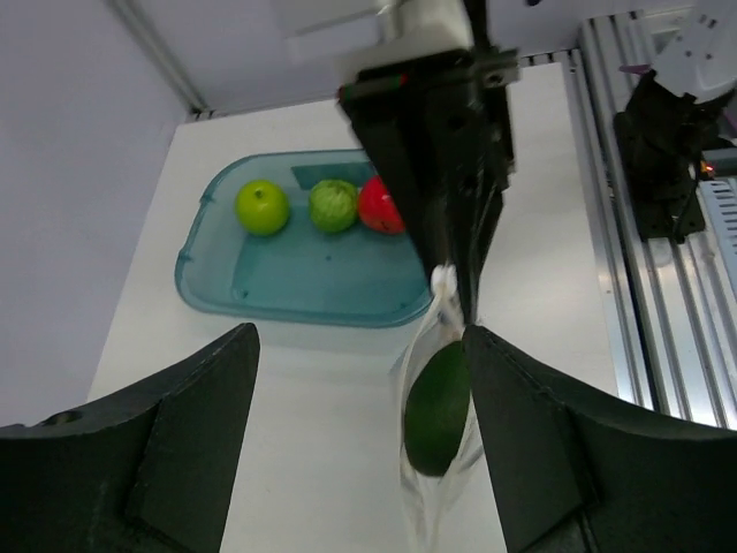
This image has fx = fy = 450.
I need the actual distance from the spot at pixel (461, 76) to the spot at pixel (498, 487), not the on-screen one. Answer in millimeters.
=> Close to 147 millimeters.
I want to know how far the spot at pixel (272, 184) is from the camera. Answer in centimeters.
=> I'd estimate 64.4 centimeters.
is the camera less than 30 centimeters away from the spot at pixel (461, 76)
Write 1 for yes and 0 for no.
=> 1
